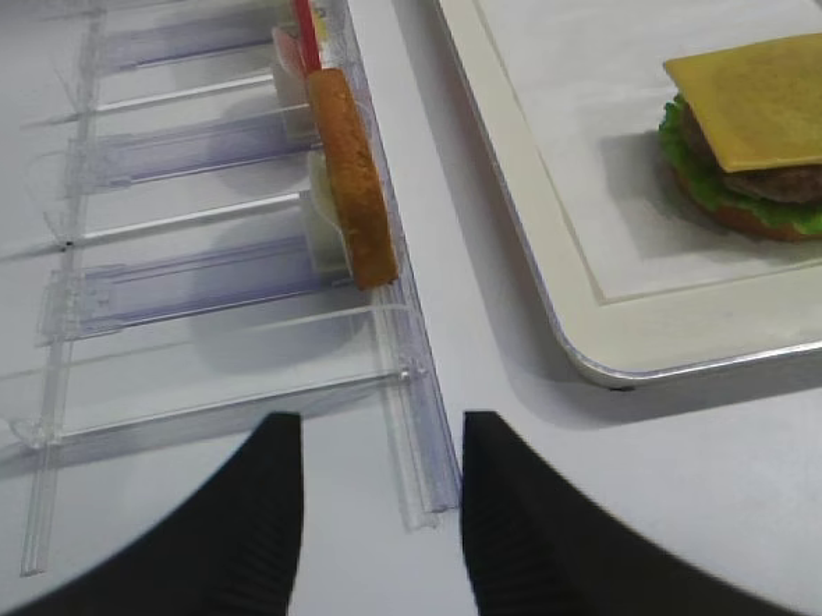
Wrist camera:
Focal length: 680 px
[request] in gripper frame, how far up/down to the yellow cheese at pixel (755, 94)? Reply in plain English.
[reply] It's 0.043 m up.
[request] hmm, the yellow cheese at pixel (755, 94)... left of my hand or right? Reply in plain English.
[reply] Right, that's it.
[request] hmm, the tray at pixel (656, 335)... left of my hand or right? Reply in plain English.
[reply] Right, that's it.
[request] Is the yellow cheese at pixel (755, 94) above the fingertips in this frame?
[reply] Yes.
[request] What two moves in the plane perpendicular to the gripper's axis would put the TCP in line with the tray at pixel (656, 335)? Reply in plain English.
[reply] You'd move 0.127 m right and 0.057 m down.
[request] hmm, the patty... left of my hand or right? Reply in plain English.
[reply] Right, that's it.
